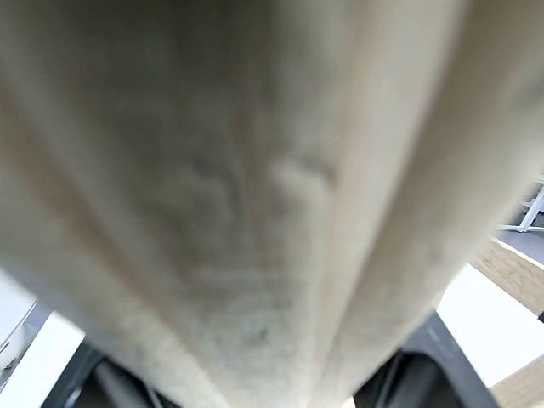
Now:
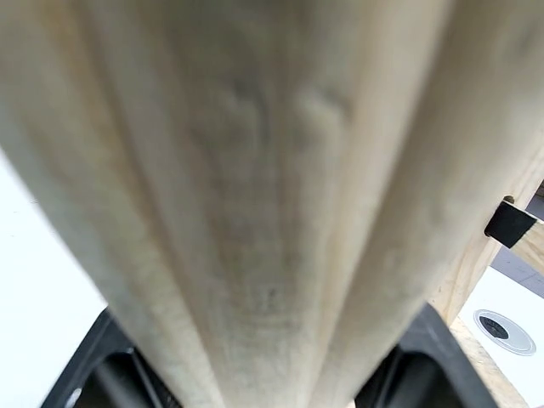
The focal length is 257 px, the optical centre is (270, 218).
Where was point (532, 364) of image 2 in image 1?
out of view
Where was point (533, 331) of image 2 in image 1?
out of view
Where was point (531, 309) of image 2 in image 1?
out of view
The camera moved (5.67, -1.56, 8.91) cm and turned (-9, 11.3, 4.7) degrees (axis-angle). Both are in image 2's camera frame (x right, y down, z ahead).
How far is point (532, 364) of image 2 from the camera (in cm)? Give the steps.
In image 1: out of view, so can't triangulate
Depth by eye ≈ 22.0 cm
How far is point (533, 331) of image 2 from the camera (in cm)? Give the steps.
In image 1: out of view, so can't triangulate
Depth by eye ≈ 25.5 cm
